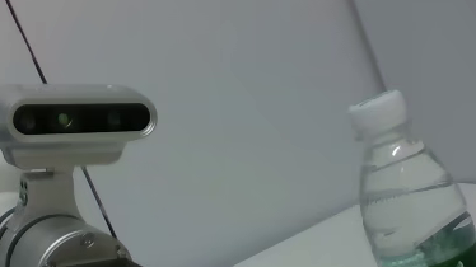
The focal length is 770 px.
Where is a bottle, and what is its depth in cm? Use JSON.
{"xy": [419, 229], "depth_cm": 43.1}
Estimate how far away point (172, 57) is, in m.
0.84
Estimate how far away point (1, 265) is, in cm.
41.9
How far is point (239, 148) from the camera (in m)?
0.88
